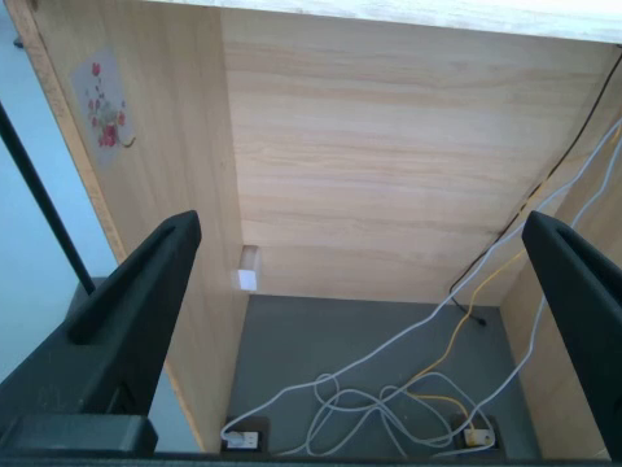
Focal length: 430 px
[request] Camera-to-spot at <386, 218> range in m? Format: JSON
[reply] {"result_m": 1.042}
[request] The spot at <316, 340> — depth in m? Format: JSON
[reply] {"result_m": 1.170}
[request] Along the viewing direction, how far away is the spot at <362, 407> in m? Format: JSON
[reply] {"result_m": 1.059}
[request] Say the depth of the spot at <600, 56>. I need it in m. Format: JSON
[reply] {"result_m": 0.759}
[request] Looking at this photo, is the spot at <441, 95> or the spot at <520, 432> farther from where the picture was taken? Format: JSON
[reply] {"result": "spot at <520, 432>"}
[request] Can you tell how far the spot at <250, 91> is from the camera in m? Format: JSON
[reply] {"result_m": 0.826}
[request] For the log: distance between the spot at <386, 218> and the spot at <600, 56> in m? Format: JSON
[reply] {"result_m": 0.513}
